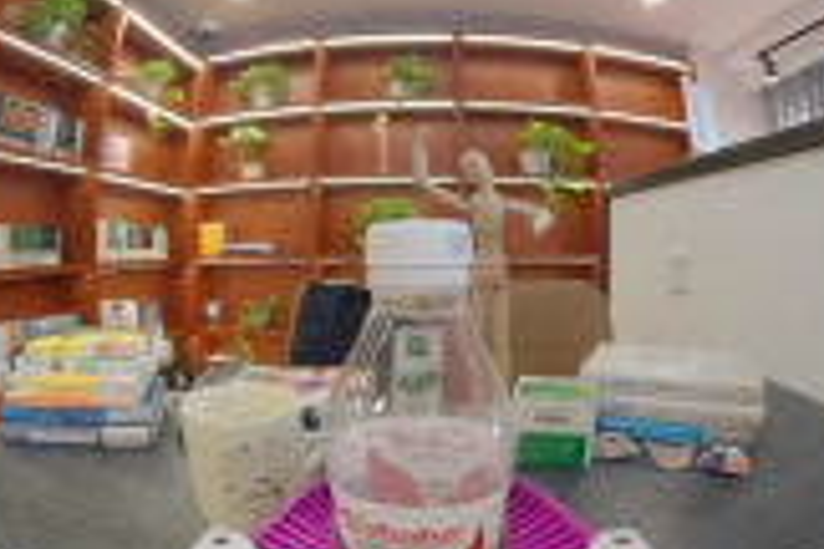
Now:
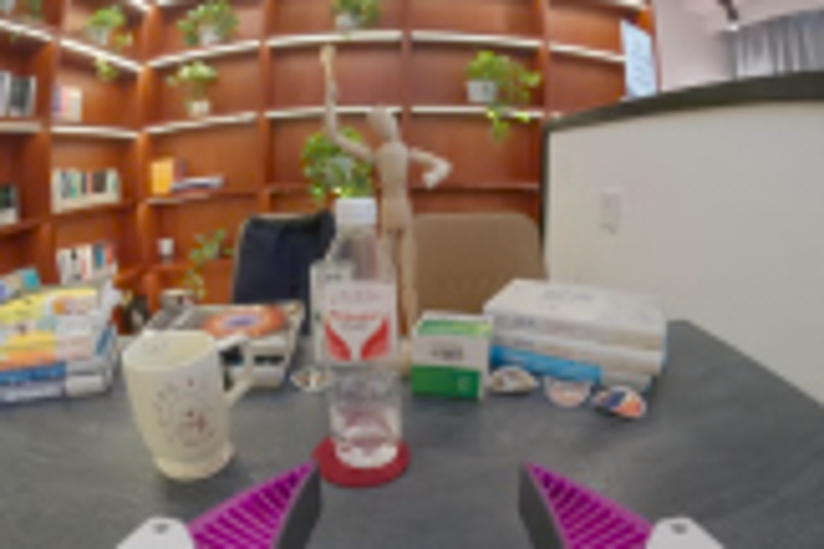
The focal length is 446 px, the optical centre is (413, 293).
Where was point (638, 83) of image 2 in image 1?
[700, 140]
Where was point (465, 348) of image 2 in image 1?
[571, 411]
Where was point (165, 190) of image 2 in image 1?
[214, 252]
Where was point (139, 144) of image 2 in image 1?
[189, 204]
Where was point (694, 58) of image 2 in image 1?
[737, 117]
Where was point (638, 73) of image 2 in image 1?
[699, 130]
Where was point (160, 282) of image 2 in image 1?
[205, 345]
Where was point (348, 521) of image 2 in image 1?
out of view
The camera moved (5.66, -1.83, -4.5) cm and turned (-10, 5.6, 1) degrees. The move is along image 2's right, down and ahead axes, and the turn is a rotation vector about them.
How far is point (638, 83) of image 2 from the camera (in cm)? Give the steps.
Same point in image 1: (700, 140)
Lens distortion: too large to triangulate
Depth ≈ 85.1 cm
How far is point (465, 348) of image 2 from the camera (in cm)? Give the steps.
Same point in image 1: (571, 411)
Lens distortion: too large to triangulate
Depth ≈ 46.9 cm
